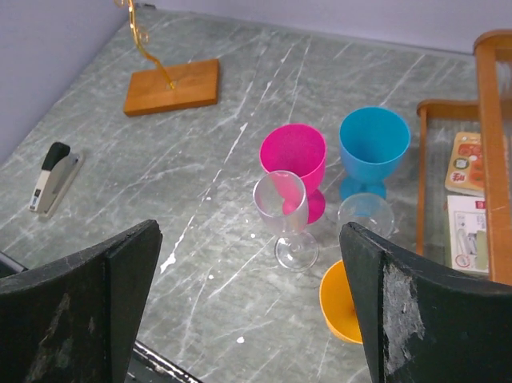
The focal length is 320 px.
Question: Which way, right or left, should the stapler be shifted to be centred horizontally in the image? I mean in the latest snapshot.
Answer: right

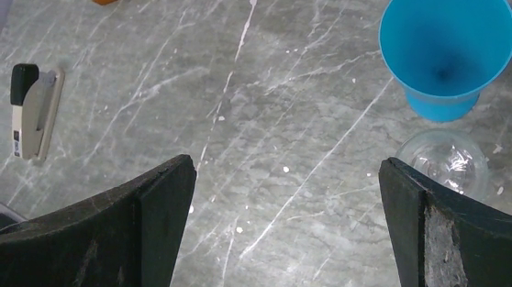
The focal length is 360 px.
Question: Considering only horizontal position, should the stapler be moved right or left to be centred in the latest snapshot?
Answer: right

